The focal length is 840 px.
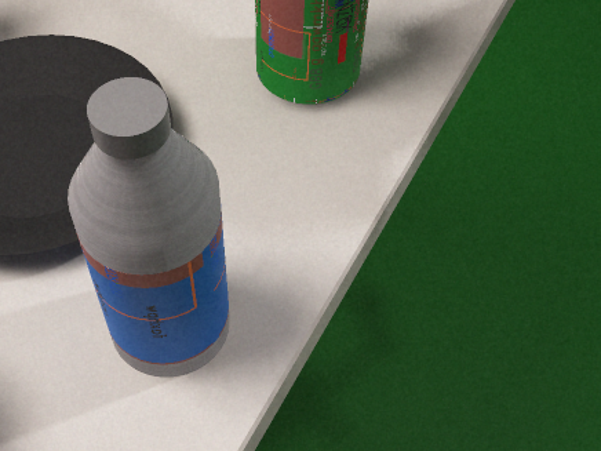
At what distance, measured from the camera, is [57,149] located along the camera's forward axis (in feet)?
1.662

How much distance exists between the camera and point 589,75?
1.607m

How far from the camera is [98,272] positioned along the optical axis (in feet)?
1.173

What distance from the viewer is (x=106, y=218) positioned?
328 mm

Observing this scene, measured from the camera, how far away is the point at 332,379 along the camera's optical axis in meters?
1.233

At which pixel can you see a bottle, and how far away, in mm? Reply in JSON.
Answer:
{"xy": [150, 232], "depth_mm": 329}

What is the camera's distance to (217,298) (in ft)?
1.301

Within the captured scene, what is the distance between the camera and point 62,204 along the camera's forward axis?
1.585 ft

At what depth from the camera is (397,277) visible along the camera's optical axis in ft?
4.385

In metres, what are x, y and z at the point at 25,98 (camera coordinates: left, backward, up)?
(0.177, -0.530, 0.081)
